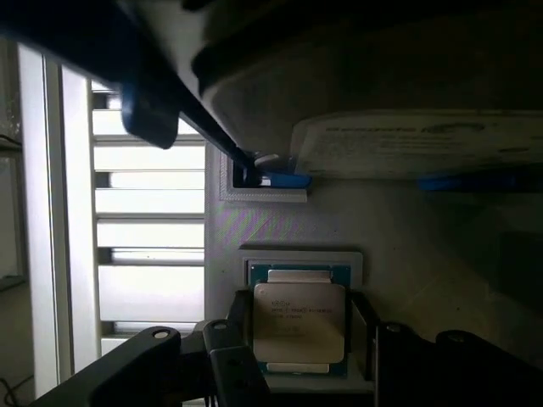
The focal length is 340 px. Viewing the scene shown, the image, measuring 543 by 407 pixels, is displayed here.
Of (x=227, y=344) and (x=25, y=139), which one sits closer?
(x=227, y=344)

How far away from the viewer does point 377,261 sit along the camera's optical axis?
0.16 metres

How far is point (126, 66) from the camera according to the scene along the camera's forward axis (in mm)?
31

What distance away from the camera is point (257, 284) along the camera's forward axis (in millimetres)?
150

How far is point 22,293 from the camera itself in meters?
1.03

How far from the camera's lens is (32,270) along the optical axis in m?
0.17

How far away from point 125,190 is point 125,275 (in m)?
0.04

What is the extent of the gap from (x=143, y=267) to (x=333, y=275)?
9.7 centimetres

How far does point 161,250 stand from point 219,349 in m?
0.10

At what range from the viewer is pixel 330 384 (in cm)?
15.6

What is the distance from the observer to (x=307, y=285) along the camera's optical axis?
14.9cm

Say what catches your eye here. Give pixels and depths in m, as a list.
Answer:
- cpu (299, 315): 0.147 m
- grey holder (356, 270): 0.152 m

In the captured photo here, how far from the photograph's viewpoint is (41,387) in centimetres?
17.8

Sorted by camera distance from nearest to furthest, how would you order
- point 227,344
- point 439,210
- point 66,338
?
point 227,344
point 439,210
point 66,338

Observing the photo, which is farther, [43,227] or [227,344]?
[43,227]

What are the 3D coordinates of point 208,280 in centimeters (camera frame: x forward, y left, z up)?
(16.5, 3.1, -3.6)

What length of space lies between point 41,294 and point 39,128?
0.09 metres

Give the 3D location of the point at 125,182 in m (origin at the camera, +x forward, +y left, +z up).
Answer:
(0.172, 0.075, 0.013)
